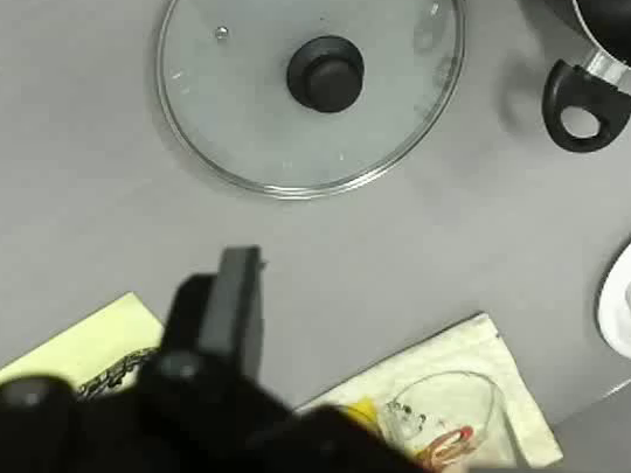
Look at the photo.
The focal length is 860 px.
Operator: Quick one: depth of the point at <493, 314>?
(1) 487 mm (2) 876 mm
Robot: (2) 876 mm
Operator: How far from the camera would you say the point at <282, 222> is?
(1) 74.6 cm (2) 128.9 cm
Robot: (1) 74.6 cm
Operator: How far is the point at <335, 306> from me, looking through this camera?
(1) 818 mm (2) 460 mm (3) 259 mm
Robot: (1) 818 mm
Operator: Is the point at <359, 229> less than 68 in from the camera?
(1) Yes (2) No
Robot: (1) Yes
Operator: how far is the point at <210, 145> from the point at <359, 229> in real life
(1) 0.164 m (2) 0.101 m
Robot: (1) 0.164 m
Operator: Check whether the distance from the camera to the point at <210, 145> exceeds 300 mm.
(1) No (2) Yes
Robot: (2) Yes
